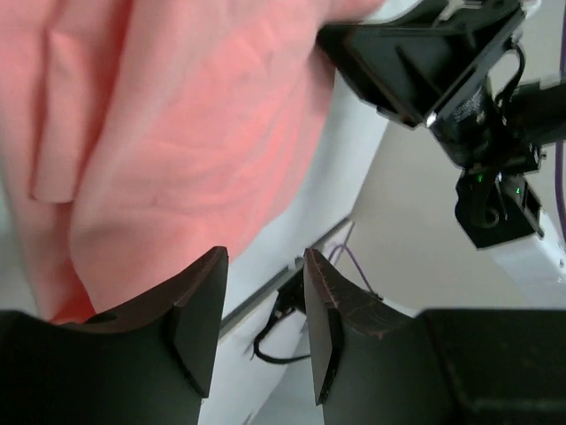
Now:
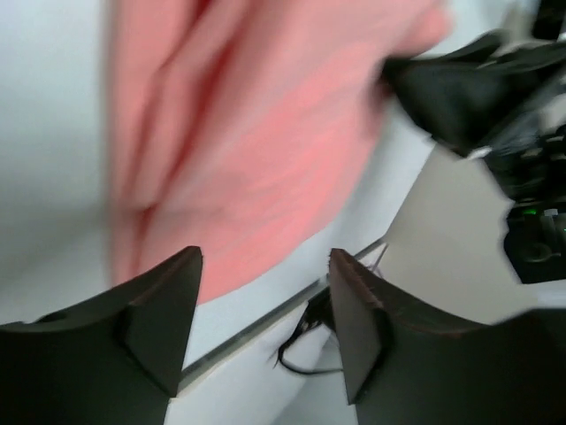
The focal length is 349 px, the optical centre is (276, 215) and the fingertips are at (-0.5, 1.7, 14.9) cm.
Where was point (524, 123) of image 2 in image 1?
[472, 87]
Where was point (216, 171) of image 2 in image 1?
[140, 159]
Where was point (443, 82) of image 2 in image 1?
[385, 48]
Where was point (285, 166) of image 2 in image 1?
[224, 148]
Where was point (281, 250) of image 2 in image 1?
[243, 237]
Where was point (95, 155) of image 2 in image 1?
out of view
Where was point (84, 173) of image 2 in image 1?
out of view
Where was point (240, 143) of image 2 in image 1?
[161, 122]
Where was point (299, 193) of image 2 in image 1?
[250, 176]
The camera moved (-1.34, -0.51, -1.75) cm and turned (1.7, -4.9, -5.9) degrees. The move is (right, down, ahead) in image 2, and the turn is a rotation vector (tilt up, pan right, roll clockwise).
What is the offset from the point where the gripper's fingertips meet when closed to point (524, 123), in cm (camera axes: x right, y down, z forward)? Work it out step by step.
Match in image 1: (472, 87)
Lens distortion: small
With the camera's turn undone = (472, 87) rotated by (-1.7, 4.9, 5.9) degrees = (524, 115)
Disparity in y = 115 − 123 = -8 px, too small to triangulate
Estimated depth ≈ 26.9 cm
Right of the camera ≈ 19.5 cm
Down from the camera ≈ -7.2 cm
Offset = (right, down, depth) − fingertips = (19.5, -7.2, 26.9) − (-0.5, 1.7, 14.9) = (20.0, -8.9, 12.0) cm
Between the fingers? no
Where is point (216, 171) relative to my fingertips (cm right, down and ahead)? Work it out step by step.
Match in image 1: (140, 159)
Lens distortion: small
With the camera's turn undone = (140, 159) rotated by (-1.7, 4.9, 5.9) degrees = (180, 159)
Disparity in x = 180 − 216 = -36 px
Pixels from centre = 180 − 276 = -96 px
Depth = (focal length × move right − pixels from centre × move ahead) / disparity = (349 × (-1.34) − (-96) × (-1.75)) / (-36) = (-467.66 − 168) / (-36) = -635.66 / (-36) = 17.7 cm
Right of the camera = (x − centre x) × depth / focal length = (216 − 276) × 17.7 / 349 = -3.0 cm
Down from the camera = (y − centre y) × depth / focal length = (171 − 215) × 17.7 / 349 = -2.2 cm
Offset = (right, down, depth) − fingertips = (-3.0, -2.2, 17.7) − (-0.5, 1.7, 14.9) = (-2.5, -3.9, 2.8) cm
Between the fingers? no
